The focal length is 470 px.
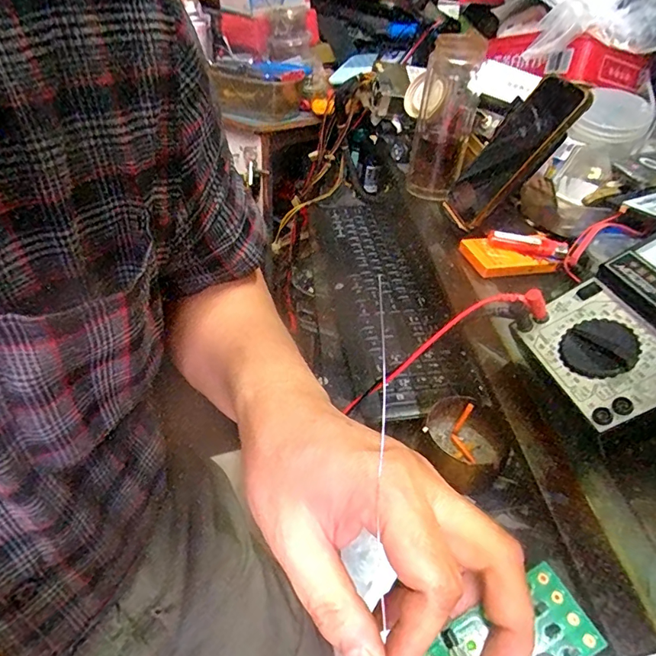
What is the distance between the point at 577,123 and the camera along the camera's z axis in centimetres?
53.1

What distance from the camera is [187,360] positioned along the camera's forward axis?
0.353 metres

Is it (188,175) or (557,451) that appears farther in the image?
(557,451)

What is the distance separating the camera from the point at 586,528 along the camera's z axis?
38.6 cm

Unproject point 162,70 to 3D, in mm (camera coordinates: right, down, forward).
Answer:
(-83, -129, 234)

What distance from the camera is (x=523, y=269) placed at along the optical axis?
0.474 metres

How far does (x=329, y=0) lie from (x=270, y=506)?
1.086m

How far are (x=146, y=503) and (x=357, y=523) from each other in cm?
23.7

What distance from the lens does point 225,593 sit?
504mm

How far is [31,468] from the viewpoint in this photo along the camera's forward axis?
0.246 m

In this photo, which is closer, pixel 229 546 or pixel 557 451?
pixel 557 451

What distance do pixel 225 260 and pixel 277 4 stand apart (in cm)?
73.7

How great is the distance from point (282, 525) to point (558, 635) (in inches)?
4.72

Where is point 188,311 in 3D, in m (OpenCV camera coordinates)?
(-0.106, -0.012, 0.355)

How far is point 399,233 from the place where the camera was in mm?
724

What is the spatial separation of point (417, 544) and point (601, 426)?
172mm

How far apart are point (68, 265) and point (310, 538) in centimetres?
17.6

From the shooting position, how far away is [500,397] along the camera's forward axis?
41.9 cm

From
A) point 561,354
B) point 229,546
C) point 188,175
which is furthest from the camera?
point 229,546

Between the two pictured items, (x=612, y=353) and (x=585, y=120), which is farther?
(x=585, y=120)

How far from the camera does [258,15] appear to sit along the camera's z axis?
2.755 ft

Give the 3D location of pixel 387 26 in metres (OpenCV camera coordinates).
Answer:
(0.123, -0.621, 0.963)

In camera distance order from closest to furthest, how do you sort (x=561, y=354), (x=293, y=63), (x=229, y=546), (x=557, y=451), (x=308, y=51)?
1. (x=561, y=354)
2. (x=557, y=451)
3. (x=229, y=546)
4. (x=293, y=63)
5. (x=308, y=51)
